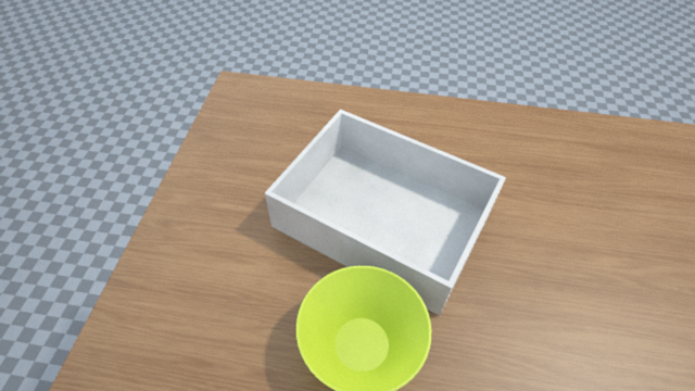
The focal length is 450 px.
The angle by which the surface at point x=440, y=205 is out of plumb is 90°.
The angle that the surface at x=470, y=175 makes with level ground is 90°.
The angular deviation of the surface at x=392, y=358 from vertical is 36°.
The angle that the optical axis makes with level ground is 52°.
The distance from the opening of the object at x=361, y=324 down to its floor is 0.04 meters.
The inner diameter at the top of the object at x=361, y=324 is 0.09 meters.
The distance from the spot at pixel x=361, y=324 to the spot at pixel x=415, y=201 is 0.13 meters.
